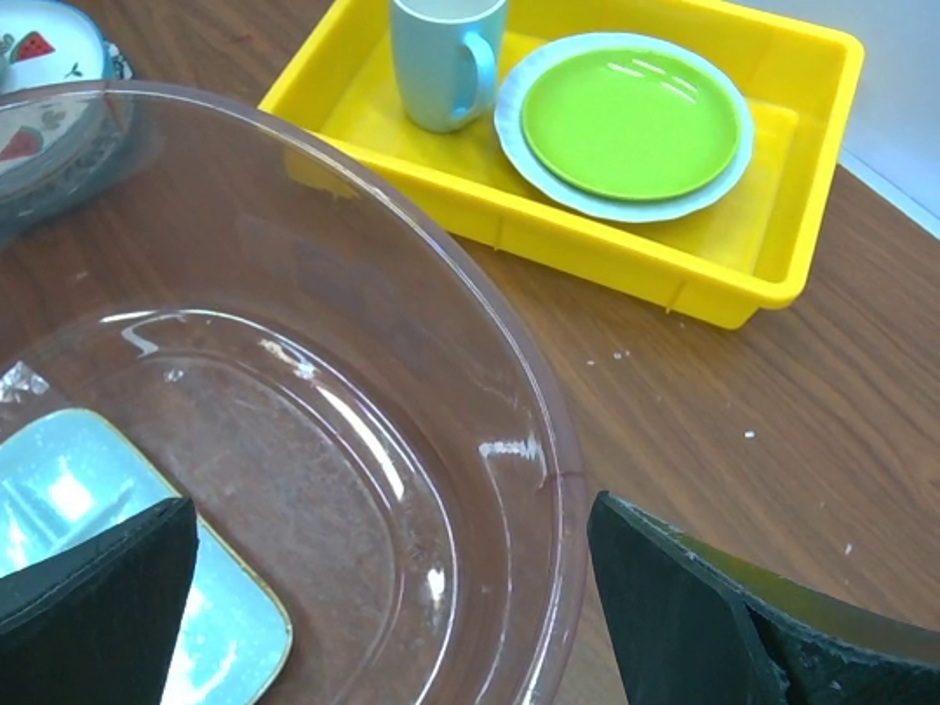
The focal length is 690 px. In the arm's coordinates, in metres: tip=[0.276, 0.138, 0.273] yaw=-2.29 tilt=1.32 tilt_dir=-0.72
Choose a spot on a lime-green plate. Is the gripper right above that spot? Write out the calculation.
Lime-green plate: pixel (629, 122)
Spot straight below the gripper: (404, 657)
Error right in the picture ~ 0.166 m
Error up in the picture ~ 0.359 m
Picture right, in the arm's axes = (cos(yaw), sin(yaw)) = (cos(-2.29), sin(-2.29)) = (-0.659, -0.752)
Picture up, in the arm's axes = (-sin(yaw), cos(yaw)) = (0.752, -0.659)
Move = error right * picture right + error up * picture up = 0.166 * (-0.659, -0.752) + 0.359 * (0.752, -0.659) = (0.161, -0.361) m
Target = tip + move = (0.276, 0.138) + (0.161, -0.361) = (0.437, -0.223) m
Distance to move = sqrt(0.161**2 + (-0.361)**2) = 0.395 m
Lined up (within 0.02 m)? 0.395 >= 0.02, so no
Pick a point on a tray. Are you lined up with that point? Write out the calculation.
Tray: pixel (686, 270)
Spot straight below the gripper: (404, 657)
Error right in the picture ~ 0.172 m
Error up in the picture ~ 0.213 m
Picture right, in the arm's axes = (cos(yaw), sin(yaw)) = (cos(-2.29), sin(-2.29)) = (-0.659, -0.752)
Picture up, in the arm's axes = (-sin(yaw), cos(yaw)) = (0.752, -0.659)
Move = error right * picture right + error up * picture up = 0.172 * (-0.659, -0.752) + 0.213 * (0.752, -0.659) = (0.047, -0.270) m
Target = tip + move = (0.276, 0.138) + (0.047, -0.270) = (0.323, -0.132) m
Distance to move = sqrt(0.047**2 + (-0.270)**2) = 0.274 m
Lined up (within 0.02 m)? 0.274 >= 0.02, so no
